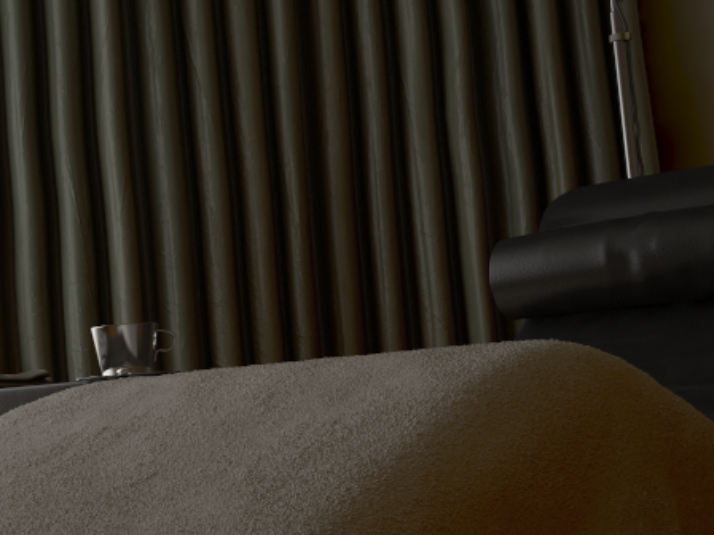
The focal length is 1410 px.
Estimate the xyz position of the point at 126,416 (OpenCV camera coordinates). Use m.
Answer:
(-0.20, 0.13, 1.23)

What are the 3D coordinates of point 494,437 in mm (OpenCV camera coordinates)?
(97, 121, 1013)

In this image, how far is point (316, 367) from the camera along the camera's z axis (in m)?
1.23

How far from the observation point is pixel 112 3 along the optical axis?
2.92m

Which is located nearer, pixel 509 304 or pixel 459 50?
pixel 509 304

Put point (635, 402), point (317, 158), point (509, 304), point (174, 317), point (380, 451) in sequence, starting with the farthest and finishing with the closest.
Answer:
point (317, 158) > point (174, 317) > point (509, 304) > point (635, 402) > point (380, 451)

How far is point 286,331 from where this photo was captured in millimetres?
3046

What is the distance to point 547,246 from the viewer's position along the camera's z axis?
2169mm

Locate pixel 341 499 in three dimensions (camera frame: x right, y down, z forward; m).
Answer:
(-0.01, 0.15, 0.91)

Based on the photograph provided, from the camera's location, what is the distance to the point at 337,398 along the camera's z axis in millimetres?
1105

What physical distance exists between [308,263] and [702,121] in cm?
99

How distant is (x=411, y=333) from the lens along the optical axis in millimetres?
3129

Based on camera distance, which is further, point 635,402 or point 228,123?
point 228,123

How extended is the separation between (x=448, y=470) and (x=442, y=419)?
53 mm

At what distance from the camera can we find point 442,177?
10.3 ft

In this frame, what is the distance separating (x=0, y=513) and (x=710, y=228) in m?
1.24

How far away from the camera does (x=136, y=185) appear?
9.74ft

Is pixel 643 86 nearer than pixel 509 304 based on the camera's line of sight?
No

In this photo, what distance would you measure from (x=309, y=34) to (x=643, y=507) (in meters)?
2.10

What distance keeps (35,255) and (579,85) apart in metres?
1.24

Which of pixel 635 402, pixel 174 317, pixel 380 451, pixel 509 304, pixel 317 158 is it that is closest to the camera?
pixel 380 451

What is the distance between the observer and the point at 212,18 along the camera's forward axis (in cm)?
300

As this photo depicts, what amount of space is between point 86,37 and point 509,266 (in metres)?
1.24
